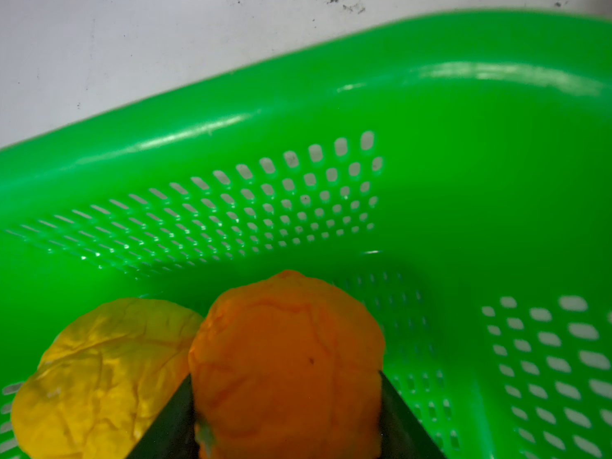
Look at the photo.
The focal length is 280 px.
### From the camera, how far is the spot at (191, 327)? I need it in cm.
Around 10.6 cm.

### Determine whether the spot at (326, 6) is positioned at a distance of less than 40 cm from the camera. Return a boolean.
true

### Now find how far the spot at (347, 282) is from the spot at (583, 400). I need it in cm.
Straight line: 8.8 cm.

